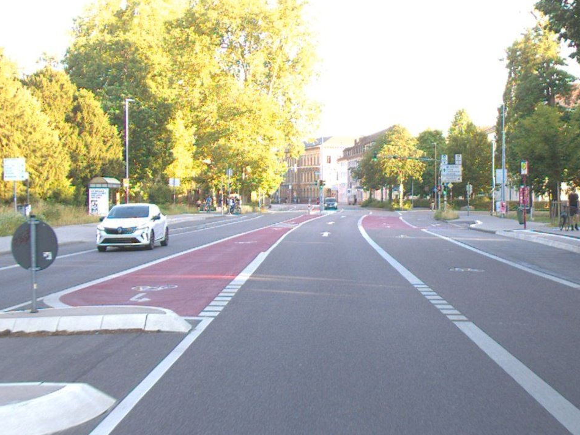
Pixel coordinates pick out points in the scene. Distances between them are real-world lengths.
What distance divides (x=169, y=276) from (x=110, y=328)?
9.18 m

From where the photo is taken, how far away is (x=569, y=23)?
24.8m

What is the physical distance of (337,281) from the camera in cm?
1887

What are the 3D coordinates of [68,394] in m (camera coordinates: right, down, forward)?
(-1.54, 1.17, 7.03)

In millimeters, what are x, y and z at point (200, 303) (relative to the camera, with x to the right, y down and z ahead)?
(-1307, 1209, 14765)

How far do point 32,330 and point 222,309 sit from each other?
10.2 feet

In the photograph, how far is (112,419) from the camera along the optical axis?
6.93 m

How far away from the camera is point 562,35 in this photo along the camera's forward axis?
26946mm

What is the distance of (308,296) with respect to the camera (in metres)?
16.1

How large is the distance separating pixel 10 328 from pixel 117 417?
5089 mm

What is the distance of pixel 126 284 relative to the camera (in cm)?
1889

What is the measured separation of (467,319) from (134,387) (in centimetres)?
598

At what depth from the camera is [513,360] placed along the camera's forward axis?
9563 mm

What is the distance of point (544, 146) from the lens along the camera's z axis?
52303mm

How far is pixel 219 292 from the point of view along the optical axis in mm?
16464

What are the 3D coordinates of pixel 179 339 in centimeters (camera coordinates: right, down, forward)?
(-121, 128, 1107)

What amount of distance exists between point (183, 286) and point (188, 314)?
4.44 m
